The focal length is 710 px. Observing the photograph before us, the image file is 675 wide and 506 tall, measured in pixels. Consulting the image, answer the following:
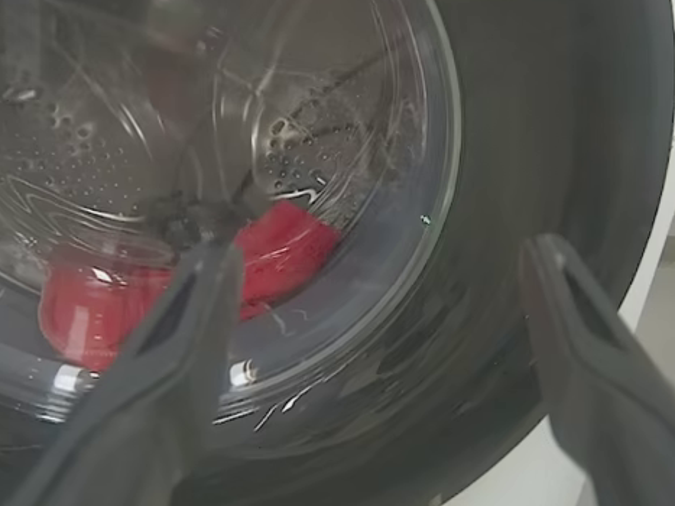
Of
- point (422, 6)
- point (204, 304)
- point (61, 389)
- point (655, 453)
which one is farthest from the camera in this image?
point (61, 389)

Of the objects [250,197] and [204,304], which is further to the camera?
[250,197]

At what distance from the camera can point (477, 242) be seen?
1.127ft

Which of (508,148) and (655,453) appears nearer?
(655,453)

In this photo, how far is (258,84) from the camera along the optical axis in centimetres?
38.1

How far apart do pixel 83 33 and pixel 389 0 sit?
6.20 inches

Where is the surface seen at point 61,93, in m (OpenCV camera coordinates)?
(-0.146, -0.085, 0.376)

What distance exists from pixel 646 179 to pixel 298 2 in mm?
187

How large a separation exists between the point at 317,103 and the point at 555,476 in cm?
29.7

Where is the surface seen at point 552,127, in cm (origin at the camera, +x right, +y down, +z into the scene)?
(9.8, -5.6, 30.9)

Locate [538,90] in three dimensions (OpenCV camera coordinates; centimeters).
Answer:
(9.0, -7.2, 30.3)

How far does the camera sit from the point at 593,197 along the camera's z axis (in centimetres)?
32.1

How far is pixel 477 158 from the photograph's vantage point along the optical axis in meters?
0.326

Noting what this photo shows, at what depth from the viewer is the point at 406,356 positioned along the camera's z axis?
1.217 ft

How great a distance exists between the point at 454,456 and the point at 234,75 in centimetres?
23.4

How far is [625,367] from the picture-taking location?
0.238 feet

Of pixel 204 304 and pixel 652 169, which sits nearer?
pixel 204 304

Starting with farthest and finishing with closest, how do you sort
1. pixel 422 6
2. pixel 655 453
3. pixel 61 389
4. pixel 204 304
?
pixel 61 389, pixel 422 6, pixel 204 304, pixel 655 453

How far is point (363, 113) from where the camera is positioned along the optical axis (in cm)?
37.5

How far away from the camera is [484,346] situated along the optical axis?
1.172 ft

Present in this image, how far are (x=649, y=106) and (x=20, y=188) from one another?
331 millimetres

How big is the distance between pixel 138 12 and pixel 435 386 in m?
0.244

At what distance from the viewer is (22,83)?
0.367 metres
